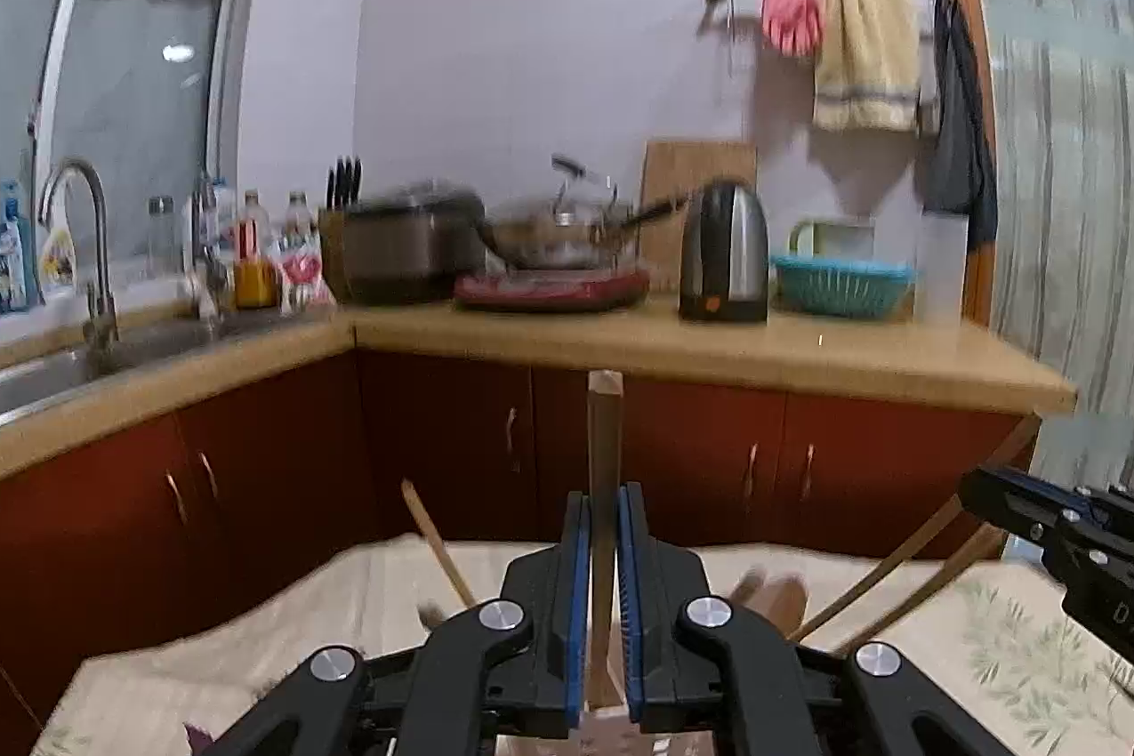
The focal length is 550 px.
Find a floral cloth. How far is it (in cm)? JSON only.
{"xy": [996, 640], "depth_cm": 37.1}
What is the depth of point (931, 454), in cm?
62.2
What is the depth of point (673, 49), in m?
1.118
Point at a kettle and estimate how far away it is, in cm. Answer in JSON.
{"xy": [724, 235], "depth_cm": 79.2}
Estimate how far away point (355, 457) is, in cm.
92.9
